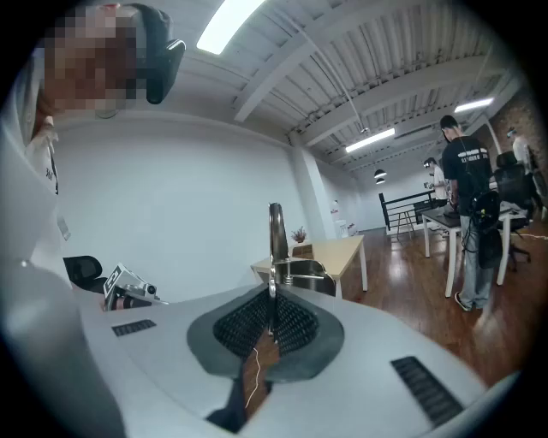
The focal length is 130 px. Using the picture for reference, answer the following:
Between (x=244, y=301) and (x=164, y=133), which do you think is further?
(x=164, y=133)

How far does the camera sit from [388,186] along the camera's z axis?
3.246 metres

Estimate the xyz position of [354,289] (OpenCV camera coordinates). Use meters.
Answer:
(1.029, 0.904, 1.389)

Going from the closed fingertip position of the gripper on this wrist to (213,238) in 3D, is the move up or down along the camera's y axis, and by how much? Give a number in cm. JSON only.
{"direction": "down", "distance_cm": 13.2}

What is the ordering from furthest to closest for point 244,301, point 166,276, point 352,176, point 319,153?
point 352,176
point 319,153
point 166,276
point 244,301

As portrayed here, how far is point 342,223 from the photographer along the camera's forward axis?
96.42 inches

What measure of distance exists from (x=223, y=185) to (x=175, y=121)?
3.310 ft

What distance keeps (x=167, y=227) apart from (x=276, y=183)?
1451 mm

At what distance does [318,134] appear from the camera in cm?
209.9

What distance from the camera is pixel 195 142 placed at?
1.201m

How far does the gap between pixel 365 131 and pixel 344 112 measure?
90.6 cm

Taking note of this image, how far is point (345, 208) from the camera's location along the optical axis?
11.105 ft

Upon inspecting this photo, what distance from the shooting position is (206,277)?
1.076 metres

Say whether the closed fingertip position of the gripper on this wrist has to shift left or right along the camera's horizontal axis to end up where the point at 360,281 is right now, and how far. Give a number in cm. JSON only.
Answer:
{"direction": "right", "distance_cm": 121.8}

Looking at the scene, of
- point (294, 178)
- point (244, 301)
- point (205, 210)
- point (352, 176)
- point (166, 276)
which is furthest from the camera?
point (352, 176)

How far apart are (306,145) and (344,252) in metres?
2.174

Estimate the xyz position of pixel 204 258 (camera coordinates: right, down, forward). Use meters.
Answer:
(-0.653, 0.369, 1.099)

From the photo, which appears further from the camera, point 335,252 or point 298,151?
point 298,151

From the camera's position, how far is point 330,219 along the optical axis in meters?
2.190

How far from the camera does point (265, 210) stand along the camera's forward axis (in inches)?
64.54

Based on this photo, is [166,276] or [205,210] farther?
[205,210]

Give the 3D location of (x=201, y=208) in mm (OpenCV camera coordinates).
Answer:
(-705, -108, 1163)

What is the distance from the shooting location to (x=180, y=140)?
3.580ft

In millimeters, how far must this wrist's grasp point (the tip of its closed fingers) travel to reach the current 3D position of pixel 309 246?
1136

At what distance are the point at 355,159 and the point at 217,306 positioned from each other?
4.646m

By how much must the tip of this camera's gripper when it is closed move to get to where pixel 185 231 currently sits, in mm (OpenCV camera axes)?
(-796, 56, 932)

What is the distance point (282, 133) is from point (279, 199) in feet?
4.282
